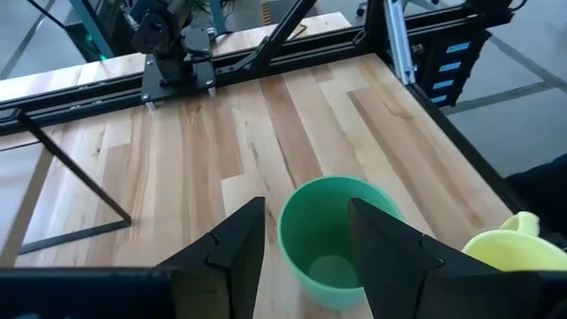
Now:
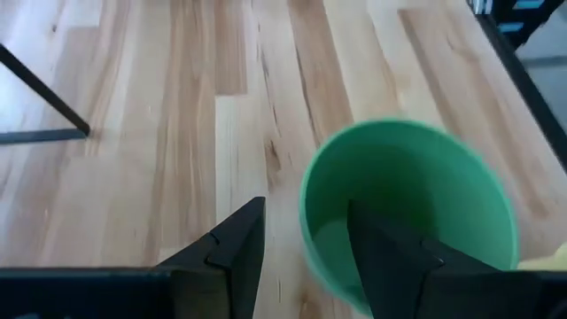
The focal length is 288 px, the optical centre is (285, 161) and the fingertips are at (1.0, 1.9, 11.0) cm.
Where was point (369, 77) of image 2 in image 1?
[333, 145]
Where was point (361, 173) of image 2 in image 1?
[325, 215]
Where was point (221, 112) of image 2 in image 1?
[226, 191]
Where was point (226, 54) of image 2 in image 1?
[225, 147]
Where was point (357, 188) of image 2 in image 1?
[327, 228]
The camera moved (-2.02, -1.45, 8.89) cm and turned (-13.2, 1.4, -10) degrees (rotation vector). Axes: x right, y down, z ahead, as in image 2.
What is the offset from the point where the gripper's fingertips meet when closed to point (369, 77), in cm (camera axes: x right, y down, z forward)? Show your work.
Match in image 1: (333, 145)
Lens distortion: small
With the camera's turn undone = (333, 145) rotated by (13.2, -1.4, 10) degrees = (335, 85)
Disparity in x = 335 - 369 = -34 px
Pixels from centre = 335 - 285 = 50 px
Depth = (focal length * move right - pixels from centre * move ahead) / disparity = (288 * (-2.02) - 50 * 8.89) / (-34) = (-581.76 - 444.5) / (-34) = -1026.26 / (-34) = 30.2 cm
Right of the camera = (x - centre x) * depth / focal length = (369 - 285) * 30.2 / 288 = 8.8 cm
Down from the camera = (y - centre y) * depth / focal length = (77 - 161) * 30.2 / 288 = -8.8 cm
From the fingertips = (right, down, depth) - fingertips = (8.8, -8.8, 30.2) - (1.0, 1.9, 11.0) = (7.8, -10.7, 19.2) cm
Between the fingers? no
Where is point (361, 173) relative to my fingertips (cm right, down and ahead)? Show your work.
Match in image 1: (325, 215)
Lens distortion: small
With the camera's turn undone = (325, 215) rotated by (13.2, -1.4, 10) degrees = (313, 154)
Disparity in x = 313 - 361 = -48 px
Pixels from centre = 313 - 285 = 28 px
Depth = (focal length * move right - pixels from centre * move ahead) / disparity = (288 * (-2.02) - 28 * 8.89) / (-48) = (-581.76 - 248.92) / (-48) = -830.68 / (-48) = 17.3 cm
Right of the camera = (x - centre x) * depth / focal length = (361 - 285) * 17.3 / 288 = 4.6 cm
Down from the camera = (y - centre y) * depth / focal length = (173 - 161) * 17.3 / 288 = 0.7 cm
From the fingertips = (right, down, depth) - fingertips = (4.6, 0.7, 17.3) - (1.0, 1.9, 11.0) = (3.6, -1.2, 6.3) cm
Between the fingers? no
